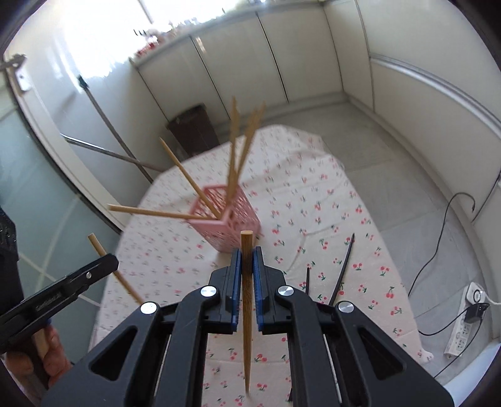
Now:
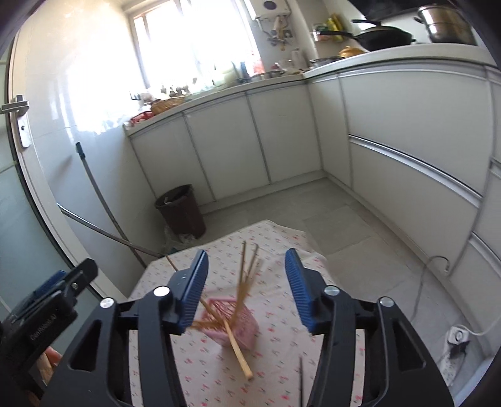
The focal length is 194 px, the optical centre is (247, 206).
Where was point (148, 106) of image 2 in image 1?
[154, 38]
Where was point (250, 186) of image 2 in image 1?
[267, 104]
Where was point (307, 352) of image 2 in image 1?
[316, 261]
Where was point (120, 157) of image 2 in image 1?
[128, 86]
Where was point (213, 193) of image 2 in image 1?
[227, 112]
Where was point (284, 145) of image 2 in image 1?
[301, 64]
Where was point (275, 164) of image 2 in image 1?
[292, 82]
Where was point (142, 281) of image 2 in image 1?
[147, 195]
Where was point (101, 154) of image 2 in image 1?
[107, 85]
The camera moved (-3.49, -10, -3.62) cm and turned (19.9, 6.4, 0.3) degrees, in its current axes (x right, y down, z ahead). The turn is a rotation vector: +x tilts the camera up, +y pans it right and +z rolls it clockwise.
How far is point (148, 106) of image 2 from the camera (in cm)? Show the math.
In image 1: (154, 38)
Lens distortion: too large to triangulate
Depth: about 113.5 cm
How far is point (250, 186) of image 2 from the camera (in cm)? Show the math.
In image 1: (267, 104)
Lens distortion: too large to triangulate
Depth: about 133.6 cm
